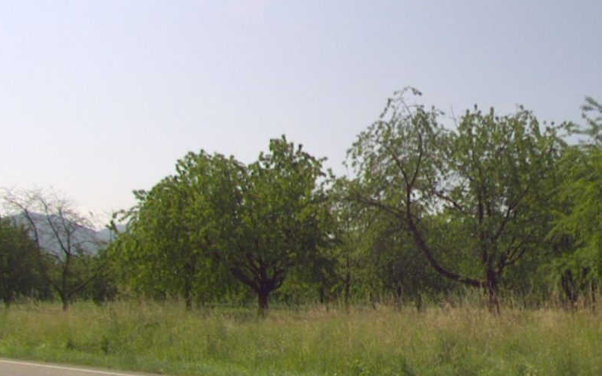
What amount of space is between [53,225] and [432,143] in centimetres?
4416

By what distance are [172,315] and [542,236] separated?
12.7 m

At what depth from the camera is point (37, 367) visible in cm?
1661

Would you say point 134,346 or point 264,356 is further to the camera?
point 134,346

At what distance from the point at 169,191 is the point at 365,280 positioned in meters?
13.5

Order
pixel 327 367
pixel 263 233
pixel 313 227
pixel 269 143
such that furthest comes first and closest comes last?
pixel 269 143 → pixel 313 227 → pixel 263 233 → pixel 327 367

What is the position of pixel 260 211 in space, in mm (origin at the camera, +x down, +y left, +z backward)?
(860, 1433, -28340)

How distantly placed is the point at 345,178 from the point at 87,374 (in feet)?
56.5

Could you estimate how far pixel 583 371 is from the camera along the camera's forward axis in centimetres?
1074

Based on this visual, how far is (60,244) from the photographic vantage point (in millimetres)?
65926

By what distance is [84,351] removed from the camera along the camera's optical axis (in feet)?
67.6

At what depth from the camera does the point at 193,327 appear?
758 inches

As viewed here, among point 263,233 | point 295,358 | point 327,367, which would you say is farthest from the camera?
point 263,233

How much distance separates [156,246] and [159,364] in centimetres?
1176

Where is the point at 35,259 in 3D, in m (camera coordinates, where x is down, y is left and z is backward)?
(6.38, 23.29, -70.83)

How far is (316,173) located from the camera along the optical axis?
32.7 metres

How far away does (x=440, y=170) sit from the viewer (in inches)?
1138

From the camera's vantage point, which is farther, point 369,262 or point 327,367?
point 369,262

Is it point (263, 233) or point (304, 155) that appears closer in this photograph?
point (263, 233)

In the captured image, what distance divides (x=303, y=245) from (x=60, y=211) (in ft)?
138

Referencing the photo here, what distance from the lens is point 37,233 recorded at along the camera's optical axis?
63781 millimetres

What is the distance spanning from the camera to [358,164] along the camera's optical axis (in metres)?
28.4

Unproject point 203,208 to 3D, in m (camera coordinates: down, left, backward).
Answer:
(0.74, 3.35, -27.39)
